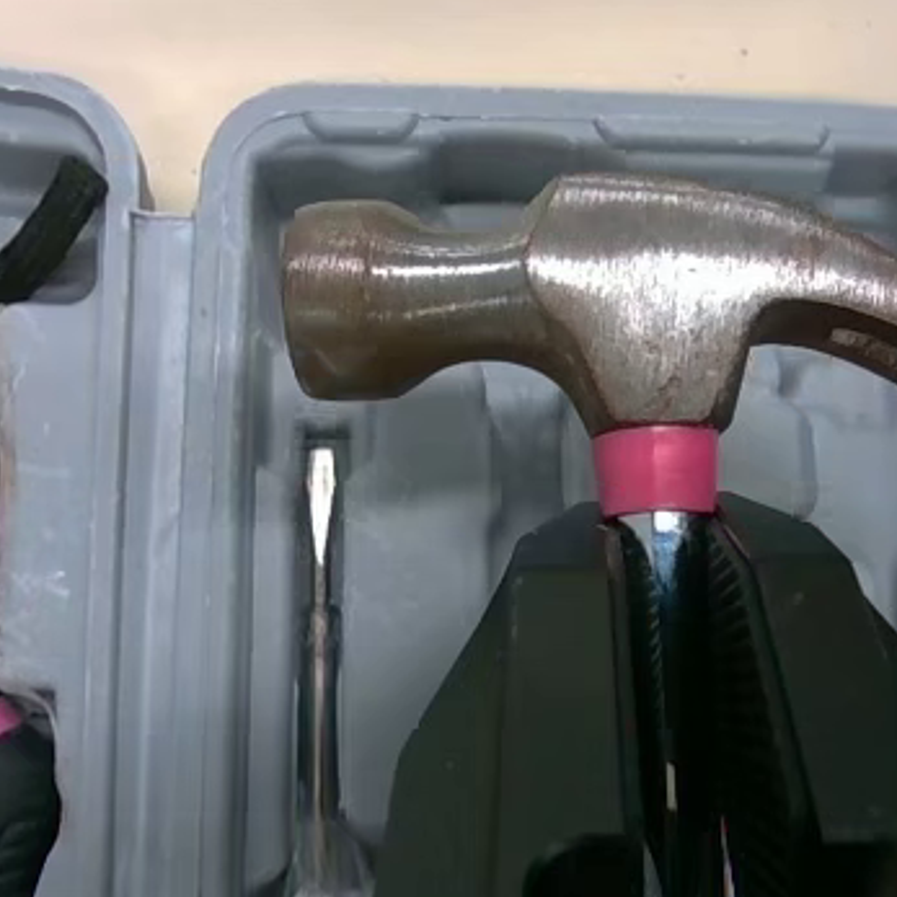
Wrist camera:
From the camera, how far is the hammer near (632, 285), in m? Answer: about 0.095 metres
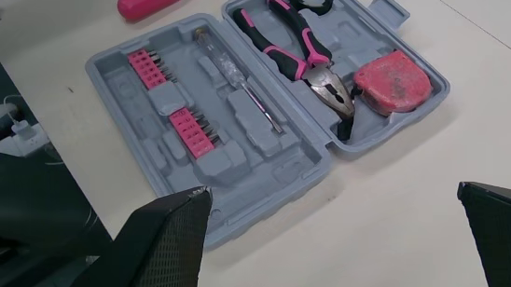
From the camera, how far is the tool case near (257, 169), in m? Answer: about 0.285 metres
